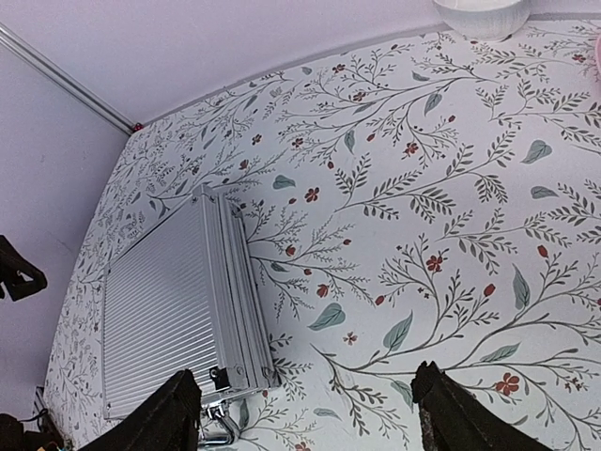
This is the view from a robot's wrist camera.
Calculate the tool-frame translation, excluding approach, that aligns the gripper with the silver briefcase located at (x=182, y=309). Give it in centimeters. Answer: left 10.5 centimeters, down 9.1 centimeters
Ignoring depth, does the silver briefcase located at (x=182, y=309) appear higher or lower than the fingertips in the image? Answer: higher
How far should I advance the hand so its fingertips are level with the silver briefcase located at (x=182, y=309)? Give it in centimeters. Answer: roughly 14.2 centimeters
